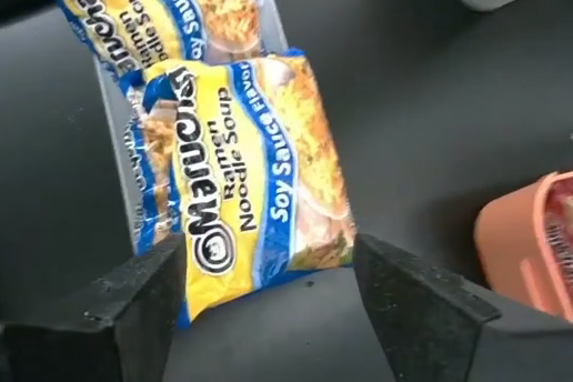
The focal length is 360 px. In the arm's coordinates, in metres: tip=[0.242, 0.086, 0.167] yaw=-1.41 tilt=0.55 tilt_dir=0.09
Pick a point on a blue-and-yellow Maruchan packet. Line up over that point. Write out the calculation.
Blue-and-yellow Maruchan packet: pixel (259, 202)
Spot straight below the gripper: (256, 251)
Offset right in the image ≈ 0.002 m
Offset up in the image ≈ 0.023 m
Image right, in the arm's axes = (cos(yaw), sin(yaw)) = (cos(-1.41), sin(-1.41)) = (0.160, -0.987)
Image up, in the arm's axes = (-sin(yaw), cos(yaw)) = (0.987, 0.160)
Move = offset right × image right + offset up × image up = 0.002 × (0.160, -0.987) + 0.023 × (0.987, 0.160) = (0.023, 0.002) m
Goal = tip + move = (0.242, 0.086) + (0.023, 0.002) = (0.265, 0.088) m
Length of the move = √(0.023² + 0.002²) = 0.023 m
Lined up already (within 0.02 m)? 0.023 ≥ 0.02, so no
